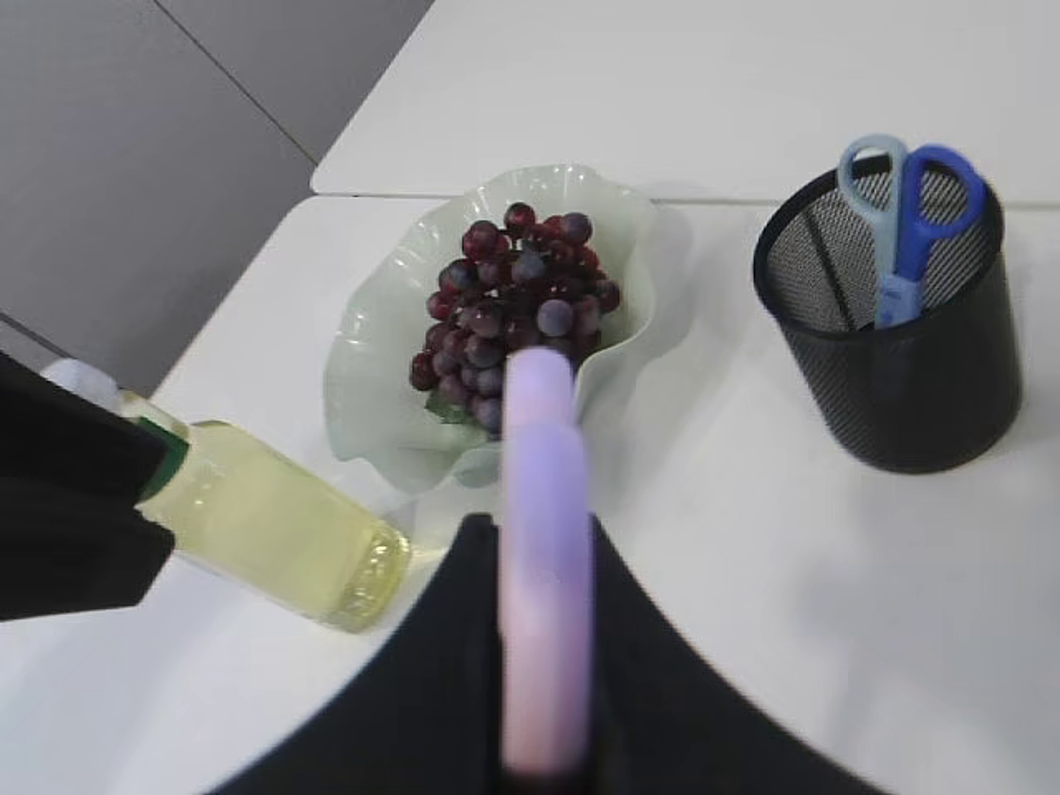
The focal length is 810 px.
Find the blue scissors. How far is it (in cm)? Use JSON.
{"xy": [903, 236], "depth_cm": 30.2}
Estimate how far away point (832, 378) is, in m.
0.305
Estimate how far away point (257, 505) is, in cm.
37.5
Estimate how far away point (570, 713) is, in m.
0.081
